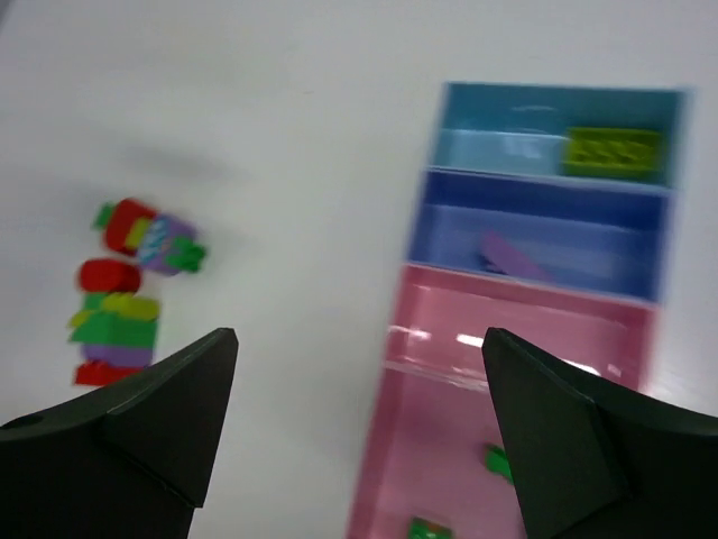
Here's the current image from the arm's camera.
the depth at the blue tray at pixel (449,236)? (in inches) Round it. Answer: Looks like 15 inches.
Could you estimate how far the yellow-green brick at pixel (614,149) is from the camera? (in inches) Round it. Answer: The camera is 14 inches from the yellow-green brick at pixel (614,149).
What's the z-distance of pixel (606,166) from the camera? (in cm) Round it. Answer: The depth is 34 centimetres.
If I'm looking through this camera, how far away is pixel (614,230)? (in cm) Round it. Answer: It's roughly 35 centimetres from the lens.
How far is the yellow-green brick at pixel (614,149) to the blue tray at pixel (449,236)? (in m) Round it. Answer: Roughly 0.14 metres.
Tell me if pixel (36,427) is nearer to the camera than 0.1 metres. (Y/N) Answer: Y
